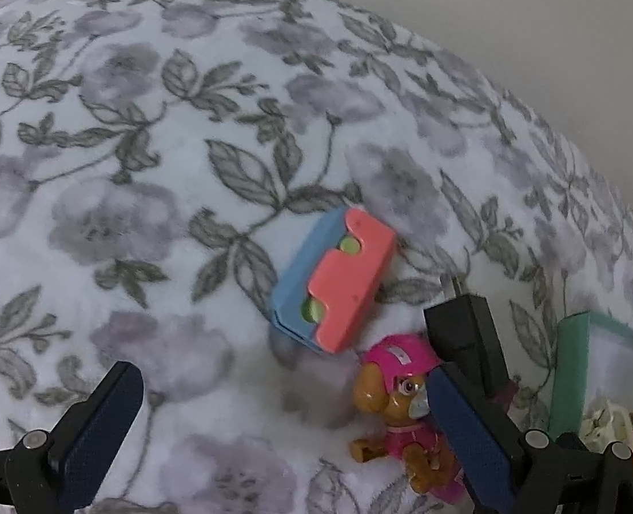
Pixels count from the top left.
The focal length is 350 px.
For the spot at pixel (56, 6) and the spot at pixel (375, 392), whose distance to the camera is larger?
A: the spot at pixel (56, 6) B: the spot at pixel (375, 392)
A: the spot at pixel (56, 6)
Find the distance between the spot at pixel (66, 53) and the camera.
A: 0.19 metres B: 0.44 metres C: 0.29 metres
A: 0.19 metres
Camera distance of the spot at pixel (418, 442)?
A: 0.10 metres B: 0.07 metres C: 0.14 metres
C: 0.14 metres
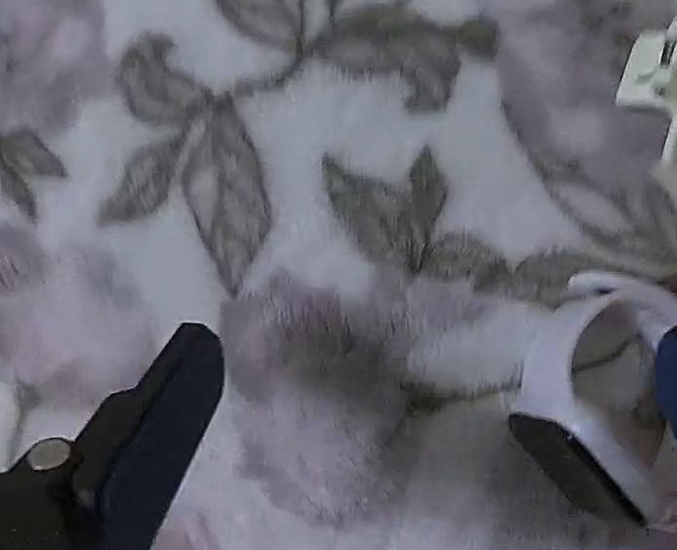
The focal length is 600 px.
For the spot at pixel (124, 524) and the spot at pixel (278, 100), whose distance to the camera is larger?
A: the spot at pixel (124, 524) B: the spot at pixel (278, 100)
B: the spot at pixel (278, 100)
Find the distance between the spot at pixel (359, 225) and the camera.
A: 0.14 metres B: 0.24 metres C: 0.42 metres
A: 0.14 metres
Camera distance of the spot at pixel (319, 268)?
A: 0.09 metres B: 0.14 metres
B: 0.14 metres
